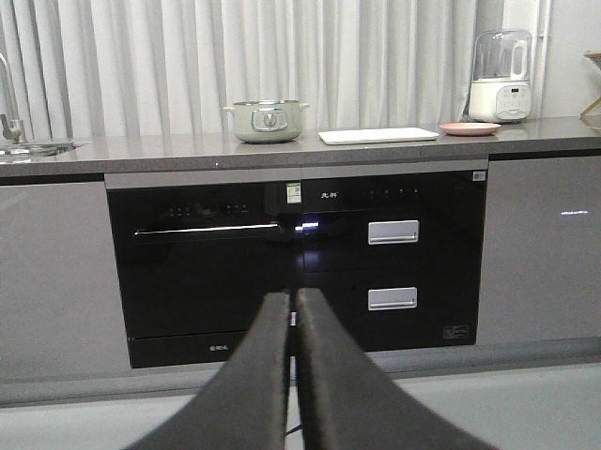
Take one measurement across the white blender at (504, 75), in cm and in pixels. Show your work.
Physical size ~ 22.5 cm
Edge pixels: (472, 75), (530, 76)
Apparent size = sqrt((530 - 472)**2 + (76 - 75)**2) = 58 px
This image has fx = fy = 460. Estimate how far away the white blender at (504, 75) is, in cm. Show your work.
Depth = focal length * physical size / apparent size = 460 * 22.5 / 58 = 178.4 cm
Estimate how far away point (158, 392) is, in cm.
158.6
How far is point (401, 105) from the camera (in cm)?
201.2
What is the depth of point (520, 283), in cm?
156.8
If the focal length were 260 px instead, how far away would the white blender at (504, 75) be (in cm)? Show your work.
Depth = focal length * physical size / apparent size = 260 * 22.5 / 58 = 100.9 cm
